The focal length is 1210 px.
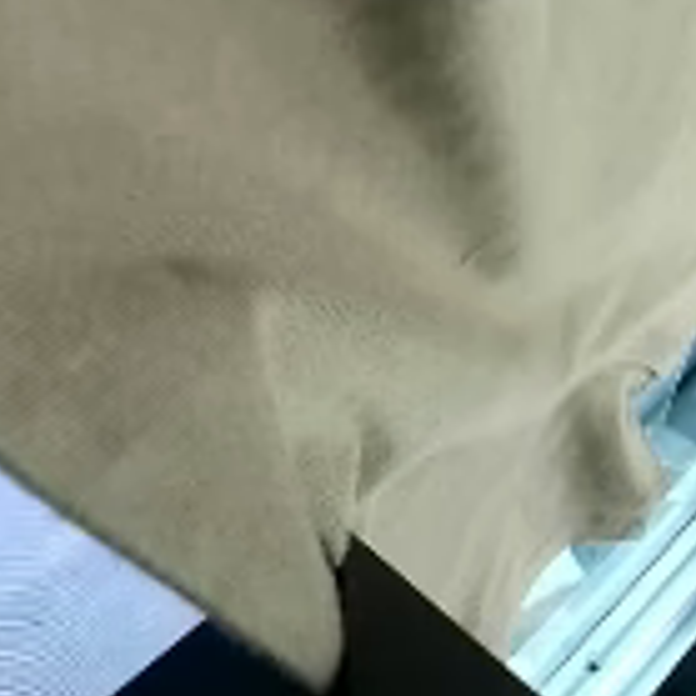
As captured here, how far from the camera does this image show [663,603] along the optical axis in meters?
0.59

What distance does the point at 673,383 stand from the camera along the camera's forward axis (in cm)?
52.0

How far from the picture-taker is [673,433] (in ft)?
1.71

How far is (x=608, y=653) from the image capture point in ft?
1.84
